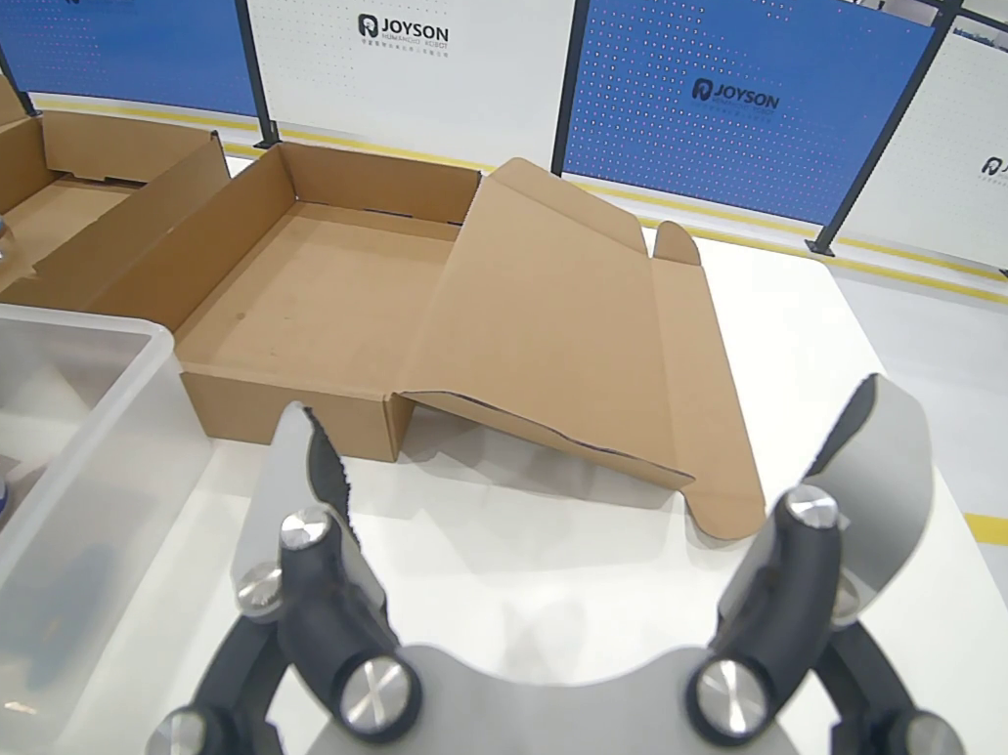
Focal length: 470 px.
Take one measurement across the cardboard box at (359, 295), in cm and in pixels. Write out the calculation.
True size ≈ 48.0 cm
Endpoints: (146, 253), (728, 370)
Apparent size = sqrt((728 - 146)^2 + (370 - 253)^2) = 594 px
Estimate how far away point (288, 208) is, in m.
0.494
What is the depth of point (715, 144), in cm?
221.4
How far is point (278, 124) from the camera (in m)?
2.347
